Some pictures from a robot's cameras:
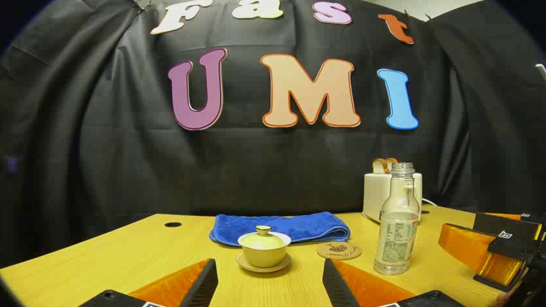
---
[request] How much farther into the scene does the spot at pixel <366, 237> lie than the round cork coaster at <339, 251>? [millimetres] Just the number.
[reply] 73
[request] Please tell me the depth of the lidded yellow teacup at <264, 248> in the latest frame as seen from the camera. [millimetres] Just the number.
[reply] 277
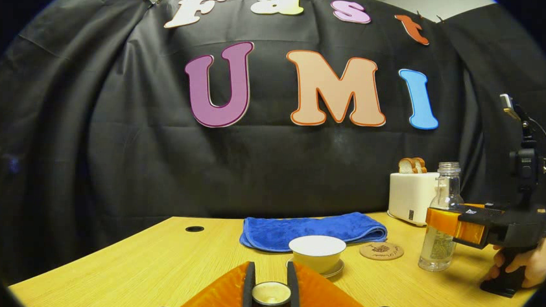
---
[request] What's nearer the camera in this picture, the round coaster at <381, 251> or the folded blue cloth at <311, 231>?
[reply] round coaster
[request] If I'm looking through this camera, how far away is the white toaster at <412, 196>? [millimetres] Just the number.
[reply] 483
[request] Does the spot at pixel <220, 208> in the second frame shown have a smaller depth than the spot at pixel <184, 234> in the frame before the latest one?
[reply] nope
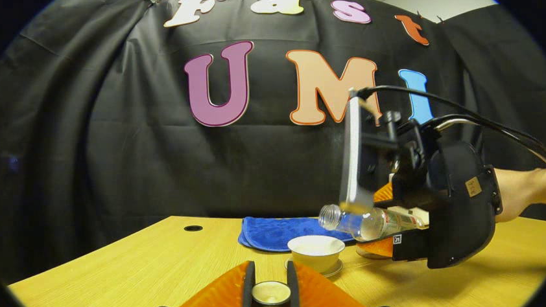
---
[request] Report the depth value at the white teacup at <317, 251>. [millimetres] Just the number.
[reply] 268
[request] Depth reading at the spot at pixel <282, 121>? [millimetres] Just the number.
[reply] 674
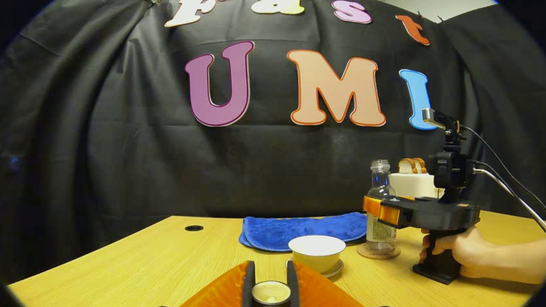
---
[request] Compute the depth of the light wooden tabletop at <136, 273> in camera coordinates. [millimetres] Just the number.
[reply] 233
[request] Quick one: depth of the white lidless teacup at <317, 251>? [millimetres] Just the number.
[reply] 263
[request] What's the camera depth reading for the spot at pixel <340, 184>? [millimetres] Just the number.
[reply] 672
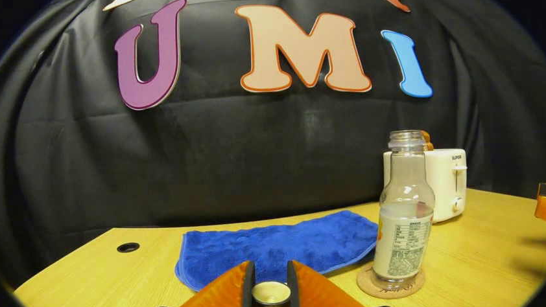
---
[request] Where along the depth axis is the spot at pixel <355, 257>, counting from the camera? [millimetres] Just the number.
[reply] 229
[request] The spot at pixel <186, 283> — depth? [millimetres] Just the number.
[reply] 190
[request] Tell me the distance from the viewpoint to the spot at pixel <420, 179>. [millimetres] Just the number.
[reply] 168
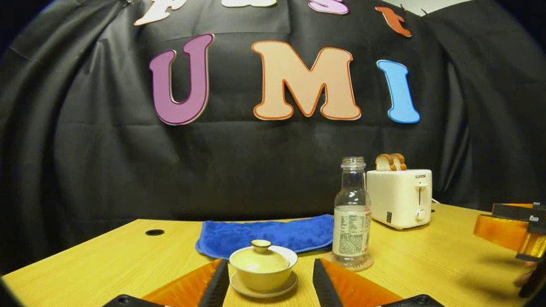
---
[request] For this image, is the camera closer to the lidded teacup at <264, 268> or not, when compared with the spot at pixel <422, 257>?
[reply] yep
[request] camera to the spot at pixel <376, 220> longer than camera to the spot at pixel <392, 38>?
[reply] nope
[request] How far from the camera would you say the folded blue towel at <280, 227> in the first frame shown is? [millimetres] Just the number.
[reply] 463
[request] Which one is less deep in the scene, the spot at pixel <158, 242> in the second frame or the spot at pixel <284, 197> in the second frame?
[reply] spot at pixel <158, 242> in the second frame
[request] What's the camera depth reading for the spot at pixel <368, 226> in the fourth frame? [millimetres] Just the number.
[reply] 342
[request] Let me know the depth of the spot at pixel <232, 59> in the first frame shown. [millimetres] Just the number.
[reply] 726
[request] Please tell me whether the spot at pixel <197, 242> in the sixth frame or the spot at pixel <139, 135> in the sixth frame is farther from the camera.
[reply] spot at pixel <139, 135> in the sixth frame
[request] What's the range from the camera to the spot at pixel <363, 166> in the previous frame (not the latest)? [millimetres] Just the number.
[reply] 525
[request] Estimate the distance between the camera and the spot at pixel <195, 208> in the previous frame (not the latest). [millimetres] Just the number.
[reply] 475
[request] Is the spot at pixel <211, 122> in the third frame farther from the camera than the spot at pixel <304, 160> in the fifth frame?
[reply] yep
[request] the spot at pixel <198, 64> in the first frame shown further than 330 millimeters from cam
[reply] yep
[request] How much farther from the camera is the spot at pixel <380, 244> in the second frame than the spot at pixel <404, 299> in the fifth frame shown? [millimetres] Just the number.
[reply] 224
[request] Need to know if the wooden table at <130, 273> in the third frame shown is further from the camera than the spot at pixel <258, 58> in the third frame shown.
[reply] nope
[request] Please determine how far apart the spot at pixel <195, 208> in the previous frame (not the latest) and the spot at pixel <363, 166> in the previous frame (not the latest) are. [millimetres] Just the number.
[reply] 458
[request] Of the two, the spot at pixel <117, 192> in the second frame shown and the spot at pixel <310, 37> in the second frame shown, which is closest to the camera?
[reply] spot at pixel <117, 192> in the second frame shown
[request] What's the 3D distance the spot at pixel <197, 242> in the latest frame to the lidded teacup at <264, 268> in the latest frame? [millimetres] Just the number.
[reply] 248
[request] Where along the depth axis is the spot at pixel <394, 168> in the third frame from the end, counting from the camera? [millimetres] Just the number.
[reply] 667
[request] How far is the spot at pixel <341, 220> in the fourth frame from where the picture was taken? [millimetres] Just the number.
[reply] 502
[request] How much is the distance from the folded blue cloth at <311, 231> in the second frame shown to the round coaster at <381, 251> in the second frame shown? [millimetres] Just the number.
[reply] 166
